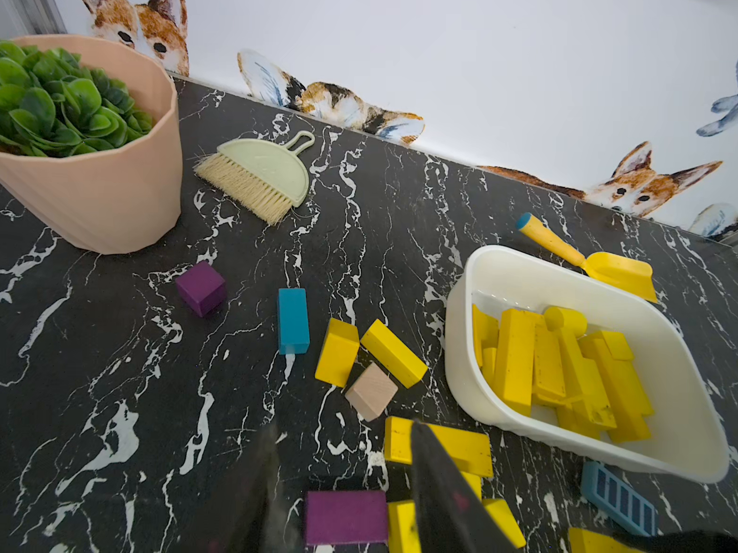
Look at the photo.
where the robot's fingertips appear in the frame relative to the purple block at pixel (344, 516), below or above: Above
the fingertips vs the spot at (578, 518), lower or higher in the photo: Higher
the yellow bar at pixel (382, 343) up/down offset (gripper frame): 0.101m down
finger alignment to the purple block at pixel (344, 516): 0.001m to the left and 0.161m down
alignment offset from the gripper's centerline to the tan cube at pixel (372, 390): 0.022m to the right and 0.115m down
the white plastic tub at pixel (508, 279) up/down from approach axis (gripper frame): 0.086m down
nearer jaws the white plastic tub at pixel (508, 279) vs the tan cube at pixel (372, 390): The tan cube
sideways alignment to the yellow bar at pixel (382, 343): 0.033m to the right
